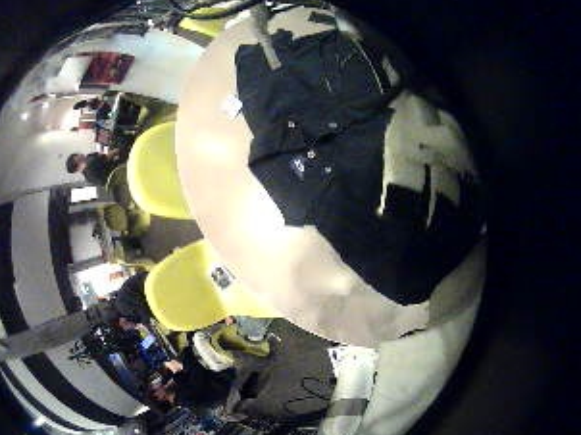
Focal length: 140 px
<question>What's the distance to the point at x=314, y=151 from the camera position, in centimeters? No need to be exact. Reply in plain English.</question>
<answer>The point at x=314, y=151 sits 21 centimeters from the camera.</answer>
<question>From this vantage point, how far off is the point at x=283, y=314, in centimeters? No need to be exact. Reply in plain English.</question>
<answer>Along the camera's viewing axis, the point at x=283, y=314 is 25 centimeters out.</answer>
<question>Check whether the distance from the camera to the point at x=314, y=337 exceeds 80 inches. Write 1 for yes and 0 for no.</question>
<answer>0</answer>
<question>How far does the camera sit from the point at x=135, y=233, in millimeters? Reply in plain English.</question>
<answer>The point at x=135, y=233 lies at roughly 1506 millimeters from the camera.</answer>
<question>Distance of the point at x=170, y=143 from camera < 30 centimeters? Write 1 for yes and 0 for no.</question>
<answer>0</answer>
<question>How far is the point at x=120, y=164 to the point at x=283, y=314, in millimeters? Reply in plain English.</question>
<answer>The real-world distance between the point at x=120, y=164 and the point at x=283, y=314 is approximately 2006 millimeters.</answer>
